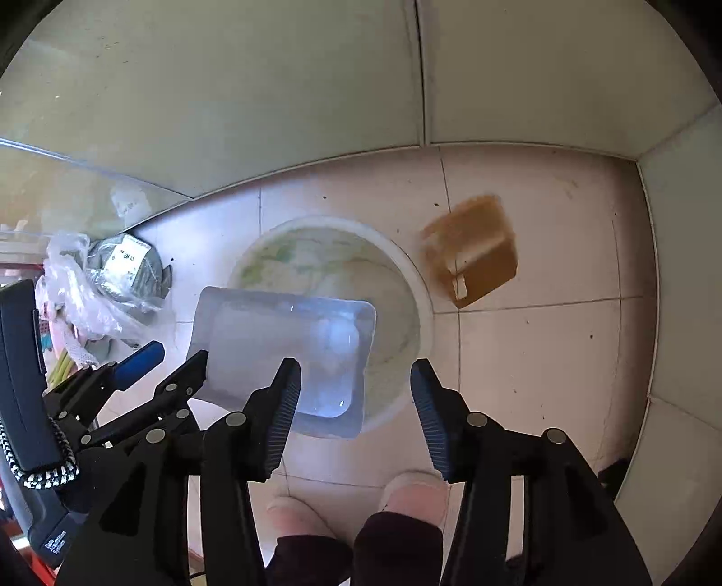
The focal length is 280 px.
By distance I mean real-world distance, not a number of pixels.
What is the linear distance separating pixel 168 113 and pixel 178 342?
0.315m

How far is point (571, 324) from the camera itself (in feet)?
0.754

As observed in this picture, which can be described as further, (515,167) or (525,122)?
(515,167)

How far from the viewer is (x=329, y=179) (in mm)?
289

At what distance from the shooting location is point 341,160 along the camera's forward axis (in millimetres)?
282

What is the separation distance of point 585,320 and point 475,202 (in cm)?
17.7

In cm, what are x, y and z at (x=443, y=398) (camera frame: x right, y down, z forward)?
(3.0, 3.4, 8.6)

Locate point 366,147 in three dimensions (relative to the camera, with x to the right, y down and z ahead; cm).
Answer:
(1.2, -15.1, 25.1)

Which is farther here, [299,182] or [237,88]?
[299,182]

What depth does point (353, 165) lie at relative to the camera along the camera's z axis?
28.0 centimetres

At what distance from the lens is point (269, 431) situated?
7.3 centimetres

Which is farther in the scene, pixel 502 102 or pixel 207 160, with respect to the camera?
pixel 207 160

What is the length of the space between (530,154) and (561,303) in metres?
0.162

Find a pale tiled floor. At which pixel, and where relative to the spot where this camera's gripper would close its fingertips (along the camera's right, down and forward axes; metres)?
[532,360], offset (0.185, 0.028, 0.115)

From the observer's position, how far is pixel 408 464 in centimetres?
29.2

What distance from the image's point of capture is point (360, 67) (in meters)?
0.136

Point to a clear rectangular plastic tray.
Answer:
(288, 342)

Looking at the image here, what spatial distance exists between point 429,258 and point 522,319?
0.115 metres

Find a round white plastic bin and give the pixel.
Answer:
[416, 288]

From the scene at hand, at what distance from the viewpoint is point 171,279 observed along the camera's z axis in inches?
14.11
